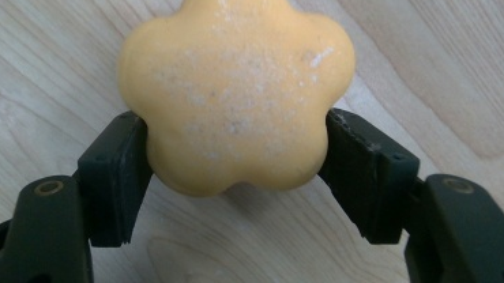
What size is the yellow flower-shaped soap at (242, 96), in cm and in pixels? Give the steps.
True size: about 5.6 cm
Edges: (143, 25), (324, 156)
Apparent size = sqrt((324 - 143)^2 + (156 - 25)^2) = 223 px
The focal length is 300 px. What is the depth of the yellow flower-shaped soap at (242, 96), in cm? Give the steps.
Depth = focal length * true size / apparent size = 300 * 5.6 / 223 = 7.5 cm
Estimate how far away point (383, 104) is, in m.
0.111
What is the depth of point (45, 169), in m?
0.106
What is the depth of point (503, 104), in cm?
11.4
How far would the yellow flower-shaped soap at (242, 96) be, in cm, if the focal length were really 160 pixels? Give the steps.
Depth = focal length * true size / apparent size = 160 * 5.6 / 223 = 4.0 cm
